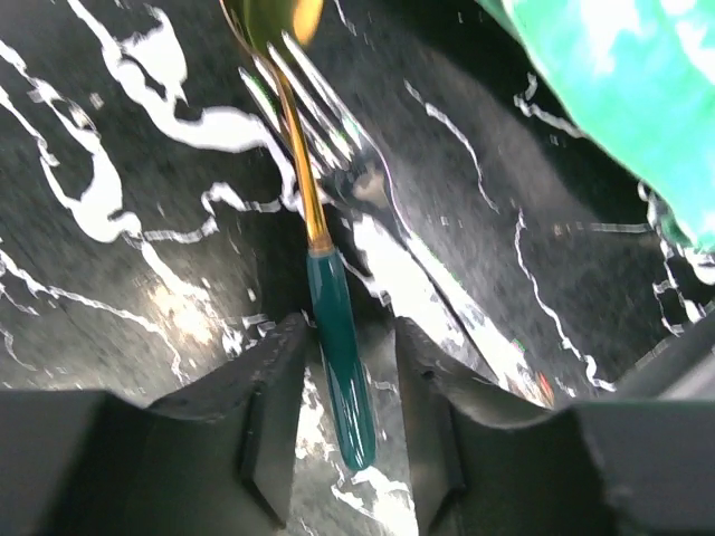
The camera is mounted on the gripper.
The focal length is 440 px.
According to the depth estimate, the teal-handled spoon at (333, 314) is 142 millimetres from the camera.
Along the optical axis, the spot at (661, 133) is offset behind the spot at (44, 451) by 105 millimetres.
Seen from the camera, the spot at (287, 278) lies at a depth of 149 millimetres.
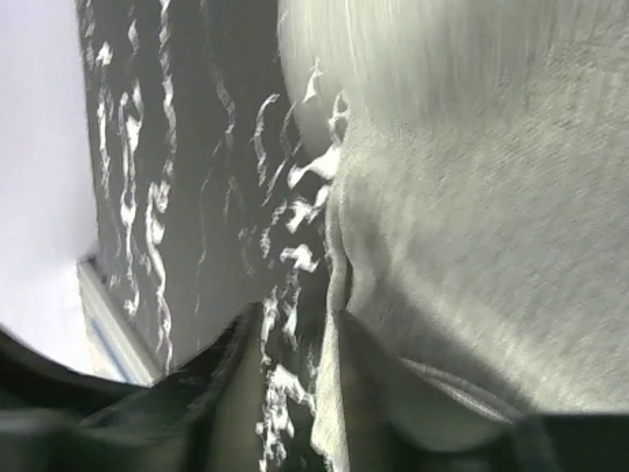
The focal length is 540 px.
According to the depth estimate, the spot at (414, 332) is 182 millimetres from the camera.
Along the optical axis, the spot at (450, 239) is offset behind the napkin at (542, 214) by 25 millimetres.
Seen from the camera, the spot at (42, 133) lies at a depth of 431 millimetres.
